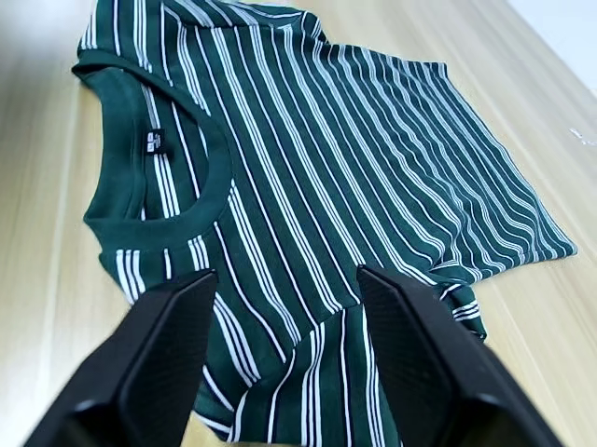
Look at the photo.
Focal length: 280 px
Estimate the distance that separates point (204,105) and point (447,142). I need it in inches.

As the crow flies, point (204,105) to point (447,142) is 9.7 inches.

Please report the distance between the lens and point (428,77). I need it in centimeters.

The distance from the camera to point (428,77) is 35.1 centimeters.

